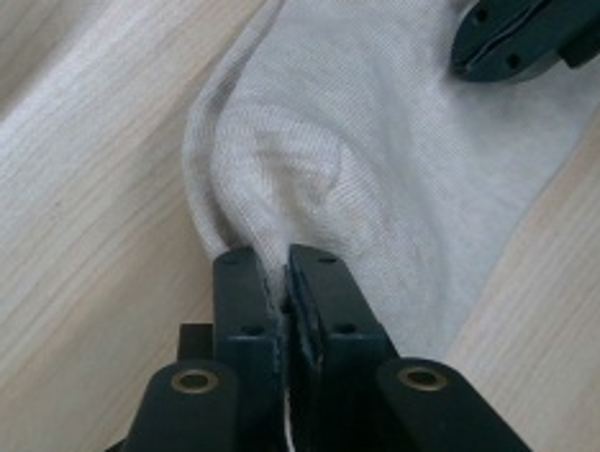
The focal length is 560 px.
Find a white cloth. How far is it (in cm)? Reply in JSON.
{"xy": [375, 160], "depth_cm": 10.8}
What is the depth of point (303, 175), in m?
0.100
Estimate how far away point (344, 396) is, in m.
0.083
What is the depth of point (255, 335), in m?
0.084
